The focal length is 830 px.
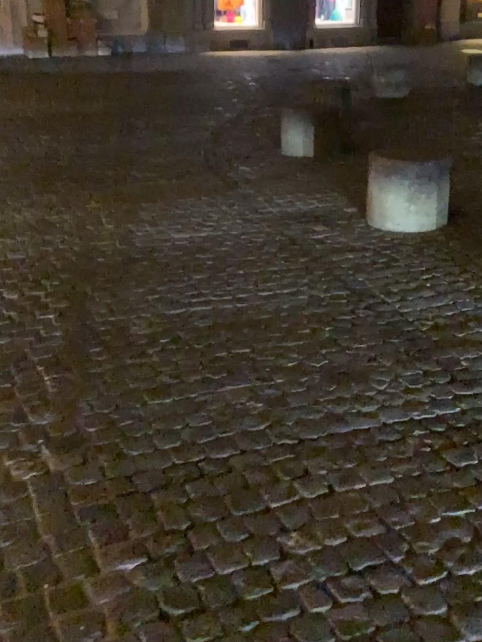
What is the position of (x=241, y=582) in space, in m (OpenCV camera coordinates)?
(0.00, 0.62, 2.04)

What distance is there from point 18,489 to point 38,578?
401 mm

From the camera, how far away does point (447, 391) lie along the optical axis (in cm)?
297

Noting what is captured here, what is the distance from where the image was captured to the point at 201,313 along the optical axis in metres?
3.61

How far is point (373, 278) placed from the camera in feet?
13.3

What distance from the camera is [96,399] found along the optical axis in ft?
9.49

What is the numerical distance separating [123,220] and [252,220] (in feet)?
2.52

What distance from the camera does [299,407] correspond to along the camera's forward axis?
285 centimetres

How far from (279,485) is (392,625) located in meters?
0.60

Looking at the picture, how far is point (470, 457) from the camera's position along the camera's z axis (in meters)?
2.57

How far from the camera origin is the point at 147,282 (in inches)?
156

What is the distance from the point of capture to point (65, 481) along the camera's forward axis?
2.44 m

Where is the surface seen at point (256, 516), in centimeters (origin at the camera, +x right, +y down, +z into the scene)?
(4, 52, 229)

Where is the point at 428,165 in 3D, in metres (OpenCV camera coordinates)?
(1.11, -0.92, 4.87)

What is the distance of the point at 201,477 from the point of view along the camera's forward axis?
2458mm
